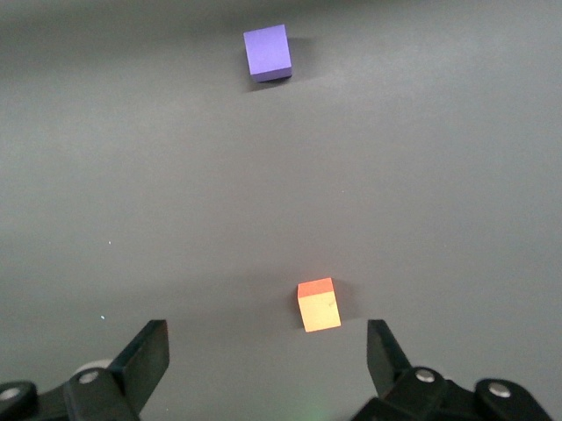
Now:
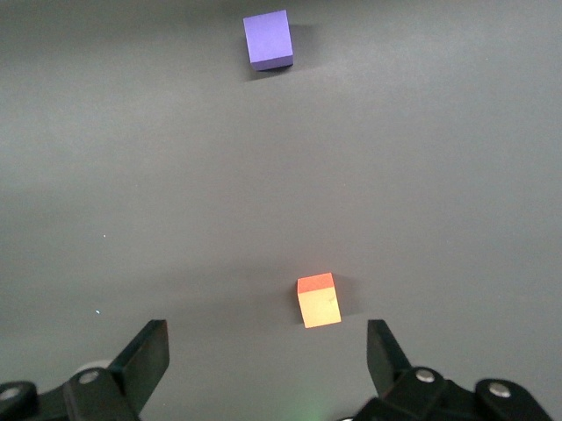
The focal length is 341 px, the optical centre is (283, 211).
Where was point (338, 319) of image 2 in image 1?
[338, 323]
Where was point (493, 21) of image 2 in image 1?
[484, 33]
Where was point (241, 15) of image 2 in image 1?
[242, 29]
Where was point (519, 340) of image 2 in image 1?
[518, 344]
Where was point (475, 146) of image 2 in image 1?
[470, 152]
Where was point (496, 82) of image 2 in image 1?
[489, 90]
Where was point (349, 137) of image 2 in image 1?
[347, 145]
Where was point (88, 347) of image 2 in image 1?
[93, 352]
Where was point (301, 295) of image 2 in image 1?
[301, 299]
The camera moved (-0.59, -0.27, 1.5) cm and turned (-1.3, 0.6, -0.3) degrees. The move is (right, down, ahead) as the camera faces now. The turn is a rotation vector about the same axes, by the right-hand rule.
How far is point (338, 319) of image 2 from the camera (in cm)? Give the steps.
Same point in image 1: (338, 323)
Lens distortion: small
With the camera's turn undone = (338, 323) rotated by (1.3, -0.6, 0.3) degrees = (333, 315)
Disparity in x = 333 - 338 = -5 px, too small to triangulate
Estimated depth ≈ 55.7 cm
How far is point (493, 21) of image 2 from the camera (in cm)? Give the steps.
Same point in image 1: (484, 33)
Lens distortion: small
With the camera's turn undone = (484, 33) rotated by (1.3, -0.6, 0.3) degrees = (483, 25)
Disparity in x = 483 - 493 = -10 px
Pixels from centre = 483 - 283 = 200 px
Depth = (focal length × move right - pixels from centre × move ahead) / disparity = (341 × (-0.59) - 200 × 1.5) / (-10) = (-201.19 - 300) / (-10) = -501.19 / (-10) = 50.1 cm
